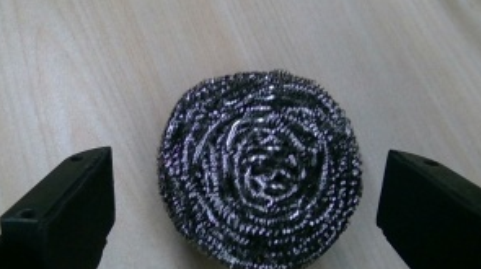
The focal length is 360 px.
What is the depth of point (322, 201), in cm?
9.6
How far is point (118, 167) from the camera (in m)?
0.135
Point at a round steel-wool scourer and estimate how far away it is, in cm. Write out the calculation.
Pixel: (261, 170)
Endpoints: (159, 185), (358, 160)
Span in the image = √((358 − 159)² + (185 − 160)²) = 201 px
True span ≈ 5.6 cm
Distance = focal length × true span / span in the image = 360 × 5.6 / 201 = 10.0 cm
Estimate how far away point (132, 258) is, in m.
0.130
